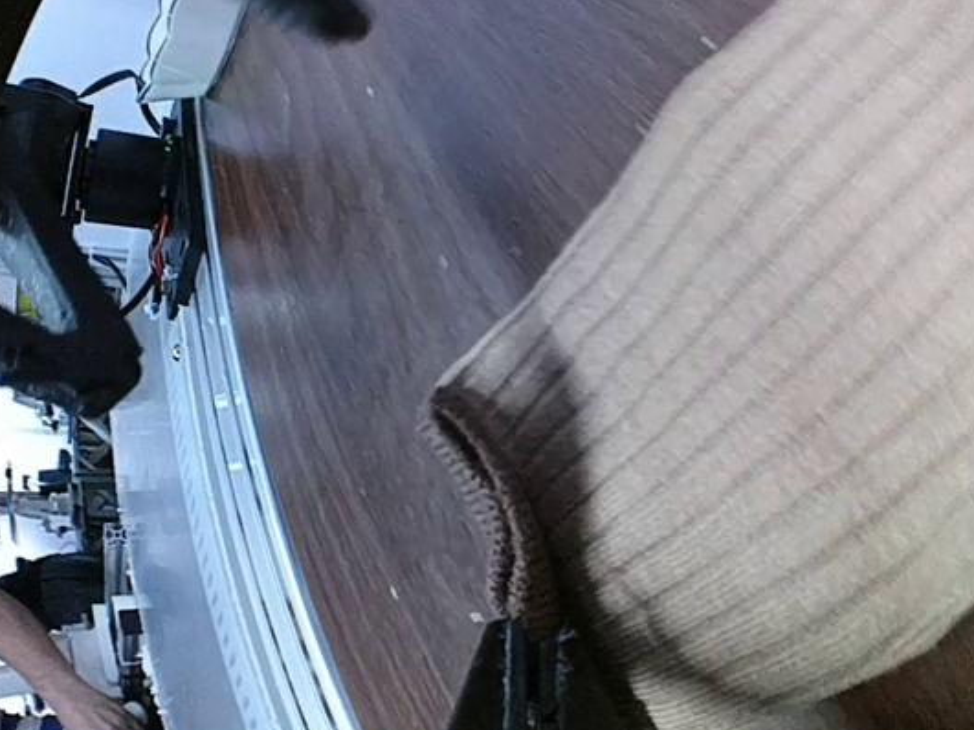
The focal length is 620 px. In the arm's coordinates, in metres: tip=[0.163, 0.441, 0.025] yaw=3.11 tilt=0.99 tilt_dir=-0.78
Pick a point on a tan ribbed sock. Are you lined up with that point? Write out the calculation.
Tan ribbed sock: pixel (782, 419)
Going straight down, the gripper lands at: (560, 638)
Offset right in the image ~ 0.041 m
Offset up in the image ~ 0.036 m
Image right, in the arm's axes = (cos(yaw), sin(yaw)) = (cos(3.11), sin(3.11)) = (-1.000, 0.032)
Image up, in the arm's axes = (-sin(yaw), cos(yaw)) = (-0.032, -1.000)
Move = offset right * image right + offset up * image up = 0.041 * (-1.000, 0.032) + 0.036 * (-0.032, -1.000) = (-0.042, -0.035) m
Goal = tip + move = (0.163, 0.441) + (-0.042, -0.035) = (0.121, 0.406) m
Length of the move = sqrt((-0.042)**2 + (-0.035)**2) = 0.055 m
Lined up (within 0.02 m)? 0.055 >= 0.02, so no
